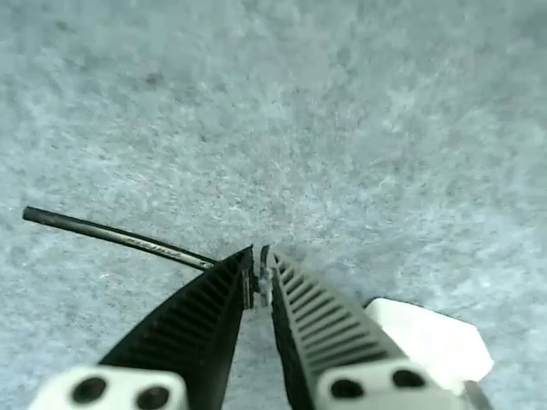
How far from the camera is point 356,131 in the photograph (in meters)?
0.12

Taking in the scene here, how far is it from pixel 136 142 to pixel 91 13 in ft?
0.12

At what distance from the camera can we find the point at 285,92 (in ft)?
0.36

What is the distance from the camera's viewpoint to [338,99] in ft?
0.36

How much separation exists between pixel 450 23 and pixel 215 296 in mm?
92

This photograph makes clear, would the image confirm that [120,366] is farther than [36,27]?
No

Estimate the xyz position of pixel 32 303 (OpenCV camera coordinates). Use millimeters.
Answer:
(-108, 44, 173)

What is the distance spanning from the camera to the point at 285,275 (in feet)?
0.35

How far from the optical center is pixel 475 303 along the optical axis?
14.9 cm

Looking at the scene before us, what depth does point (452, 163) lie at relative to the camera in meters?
0.12

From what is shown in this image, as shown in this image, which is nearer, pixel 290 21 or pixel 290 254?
pixel 290 21

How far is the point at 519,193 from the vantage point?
12.1 cm

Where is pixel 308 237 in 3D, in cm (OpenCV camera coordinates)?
(1.3, 1.2, 13.9)

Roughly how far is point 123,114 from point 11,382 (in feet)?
0.60

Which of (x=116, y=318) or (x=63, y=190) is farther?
(x=116, y=318)

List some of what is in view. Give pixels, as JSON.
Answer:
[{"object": "cable", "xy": [112, 233]}]

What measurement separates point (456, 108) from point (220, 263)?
8.2 centimetres

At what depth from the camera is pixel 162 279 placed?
157 millimetres
